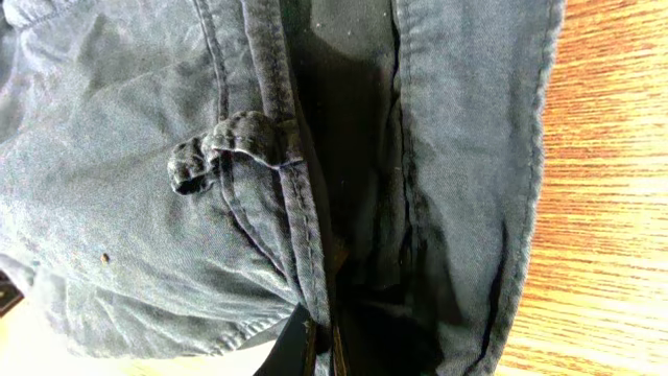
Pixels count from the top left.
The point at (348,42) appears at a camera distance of 10.4cm.
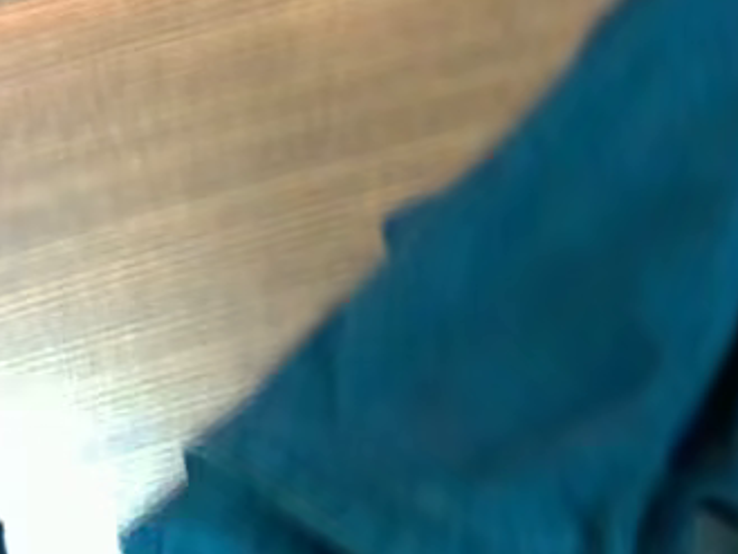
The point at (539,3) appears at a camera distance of 25.0cm.
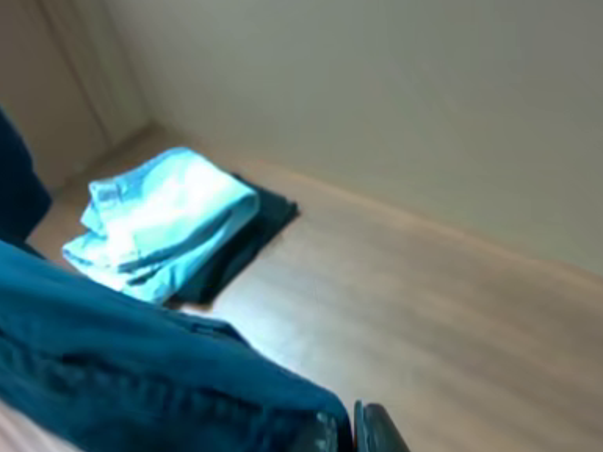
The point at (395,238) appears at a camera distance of 82.0cm.
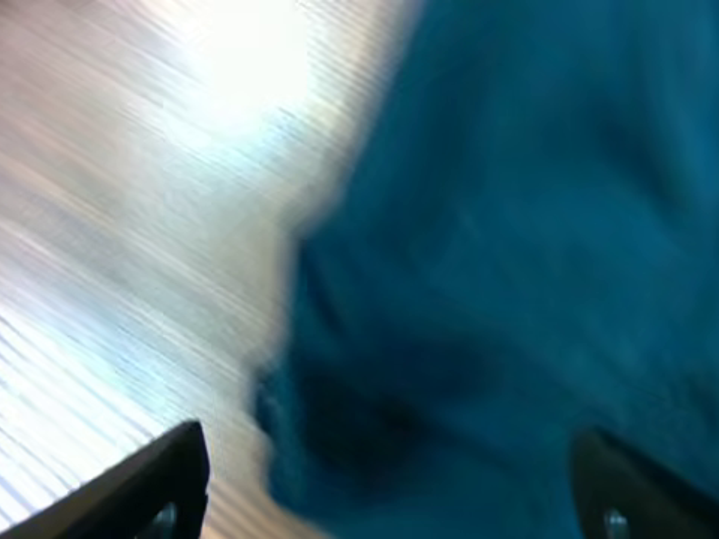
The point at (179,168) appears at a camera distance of 18.6cm.
